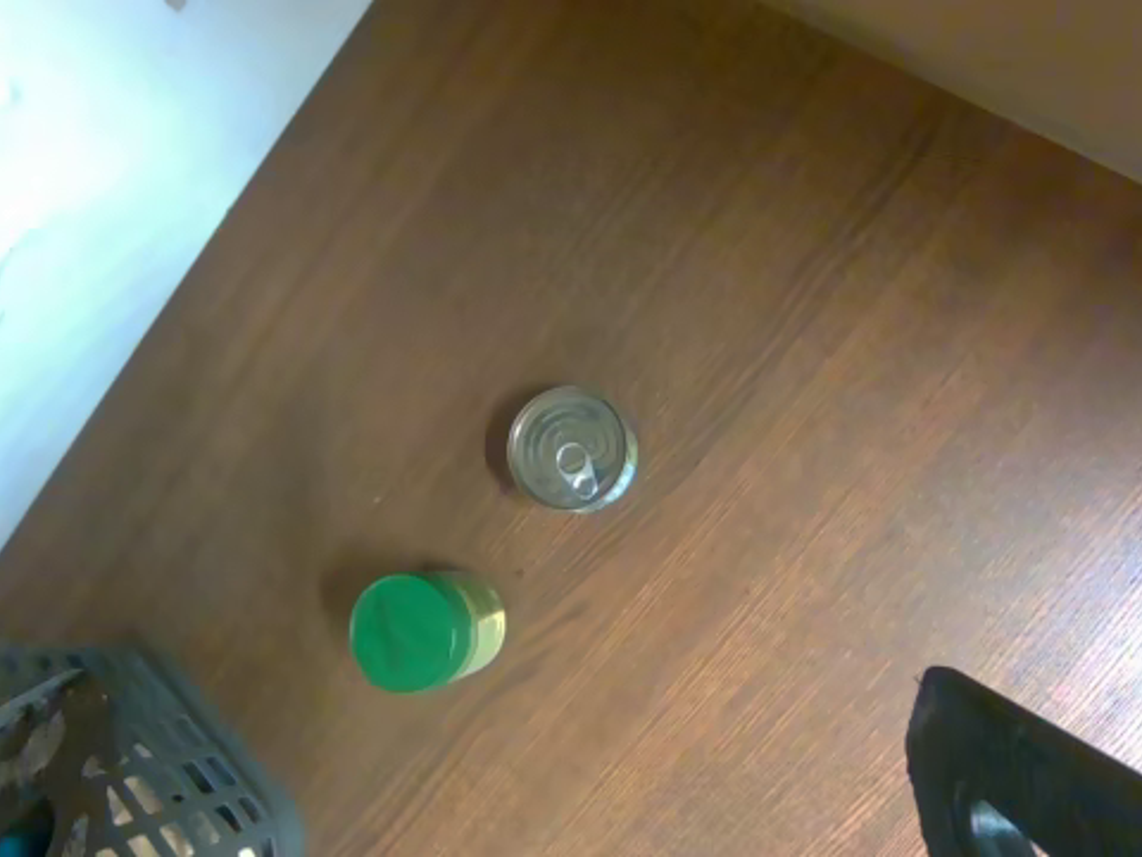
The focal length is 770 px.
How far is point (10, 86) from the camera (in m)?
0.452
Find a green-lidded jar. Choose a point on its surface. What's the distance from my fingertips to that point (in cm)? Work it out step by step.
Where the fingertips would meet: at (514, 709), depth: about 9.5 cm
Green-lidded jar: at (431, 620), depth: about 42.2 cm
Ahead = object depth - fingertip depth = 42.2 - 9.5 = 32.7 cm
Right of the fingertips: about -4.6 cm
Down from the fingertips: about 7.1 cm
Straight-line distance = sqrt(ahead^2 + right^2 + down^2) = sqrt(32.7^2 + (-4.6)^2 + 7.1^2) = 33.8 cm
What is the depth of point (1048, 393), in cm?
41.3
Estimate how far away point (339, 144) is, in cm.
59.3
